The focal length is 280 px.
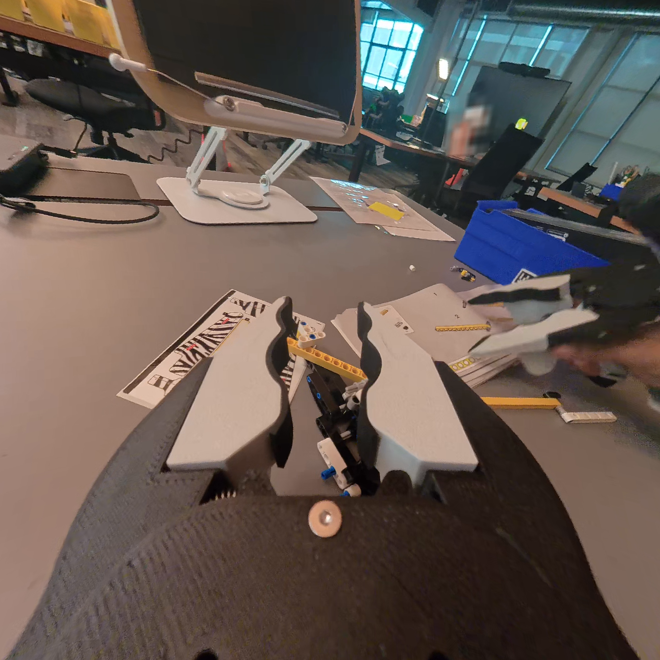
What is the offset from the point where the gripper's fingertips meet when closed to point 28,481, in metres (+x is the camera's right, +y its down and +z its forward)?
(-0.149, 0.089, -0.016)

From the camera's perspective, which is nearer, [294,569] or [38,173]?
[294,569]

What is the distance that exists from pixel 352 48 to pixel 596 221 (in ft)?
4.971

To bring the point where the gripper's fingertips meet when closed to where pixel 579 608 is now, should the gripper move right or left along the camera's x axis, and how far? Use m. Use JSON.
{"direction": "right", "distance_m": 0.039}

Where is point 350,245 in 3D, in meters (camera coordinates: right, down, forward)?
(0.034, -0.138, 0.454)

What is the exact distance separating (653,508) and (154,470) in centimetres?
35.9

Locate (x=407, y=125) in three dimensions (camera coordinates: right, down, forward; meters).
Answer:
(1.260, -3.332, 4.523)

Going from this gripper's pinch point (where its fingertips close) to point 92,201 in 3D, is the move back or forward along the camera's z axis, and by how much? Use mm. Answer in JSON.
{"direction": "forward", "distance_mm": 199}

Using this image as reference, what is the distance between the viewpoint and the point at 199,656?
0.121 feet

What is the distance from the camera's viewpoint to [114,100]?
164.0 cm

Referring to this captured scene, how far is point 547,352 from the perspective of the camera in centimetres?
27.2

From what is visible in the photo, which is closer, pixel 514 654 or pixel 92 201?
pixel 514 654

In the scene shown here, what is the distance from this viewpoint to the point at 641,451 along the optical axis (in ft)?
0.882

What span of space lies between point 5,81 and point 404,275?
4344mm

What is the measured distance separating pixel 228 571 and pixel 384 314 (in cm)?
30.1

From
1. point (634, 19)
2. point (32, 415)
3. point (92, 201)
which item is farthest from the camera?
point (634, 19)

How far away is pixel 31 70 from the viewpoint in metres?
1.434

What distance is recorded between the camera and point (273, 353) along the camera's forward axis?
9.8cm

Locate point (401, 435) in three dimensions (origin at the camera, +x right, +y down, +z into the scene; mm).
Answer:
(18, 26, 69)

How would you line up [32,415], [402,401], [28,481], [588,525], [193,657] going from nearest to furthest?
[193,657] < [402,401] < [28,481] < [32,415] < [588,525]

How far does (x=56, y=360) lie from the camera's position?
0.609 feet

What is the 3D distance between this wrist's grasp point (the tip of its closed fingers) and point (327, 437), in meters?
0.098

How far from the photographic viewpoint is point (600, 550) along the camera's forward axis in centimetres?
18.7

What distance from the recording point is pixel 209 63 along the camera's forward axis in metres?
0.269

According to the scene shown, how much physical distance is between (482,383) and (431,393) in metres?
0.242

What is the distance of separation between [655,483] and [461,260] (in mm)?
395
